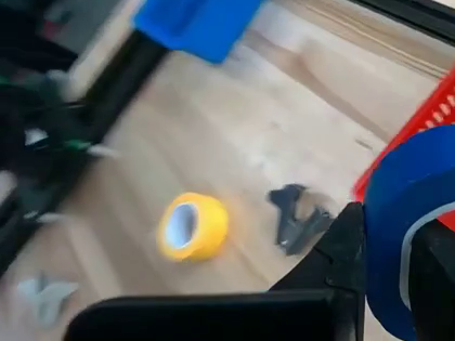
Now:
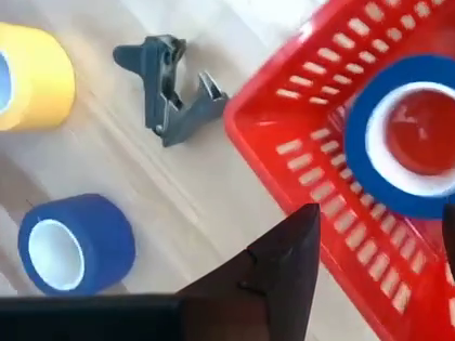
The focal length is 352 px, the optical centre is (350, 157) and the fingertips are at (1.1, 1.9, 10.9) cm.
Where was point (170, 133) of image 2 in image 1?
[292, 244]
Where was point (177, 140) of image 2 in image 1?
[296, 248]
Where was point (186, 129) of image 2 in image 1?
[304, 239]
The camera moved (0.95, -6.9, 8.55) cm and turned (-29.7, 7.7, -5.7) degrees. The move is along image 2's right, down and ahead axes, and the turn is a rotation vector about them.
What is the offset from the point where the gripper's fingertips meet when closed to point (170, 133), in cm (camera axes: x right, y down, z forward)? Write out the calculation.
Same point in image 1: (292, 244)
Lens distortion: small
Corrected for the turn = (292, 244) rotated by (29.7, -7.7, 5.7) degrees = (241, 48)
Disparity in y = 48 - 133 = -85 px
Pixels from centre = 48 - 157 = -109 px
Depth = (focal length × move down - pixels from centre × move ahead) / disparity = (352 × (-6.9) - (-109) × 8.55) / (-85) = (-2428.8 - (-931.95)) / (-85) = -1496.85 / (-85) = 17.6 cm
Right of the camera = (x - centre x) × depth / focal length = (170 - 350) × 17.6 / 352 = -9.0 cm
Down from the camera = (y - centre y) × depth / focal length = (133 - 157) × 17.6 / 352 = -1.2 cm
Offset = (right, down, depth) - fingertips = (-9.0, -1.2, 17.6) - (1.1, 1.9, 10.9) = (-10.1, -3.1, 6.7) cm
Between the fingers? no
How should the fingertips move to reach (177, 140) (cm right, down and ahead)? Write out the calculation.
Same point in image 1: (296, 248)
Lens distortion: small
Corrected for the turn = (296, 248) rotated by (29.7, -7.7, 5.7) degrees = (245, 53)
Disparity in y = 53 - 140 = -87 px
Pixels from centre = 53 - 157 = -104 px
Depth = (focal length × move down - pixels from centre × move ahead) / disparity = (352 × (-6.9) - (-104) × 8.55) / (-87) = (-2428.8 - (-889.2)) / (-87) = -1539.6 / (-87) = 17.7 cm
Right of the camera = (x - centre x) × depth / focal length = (177 - 350) × 17.7 / 352 = -8.7 cm
Down from the camera = (y - centre y) × depth / focal length = (140 - 157) × 17.7 / 352 = -0.9 cm
Offset = (right, down, depth) - fingertips = (-8.7, -0.9, 17.7) - (1.1, 1.9, 10.9) = (-9.8, -2.8, 6.8) cm
Between the fingers? no
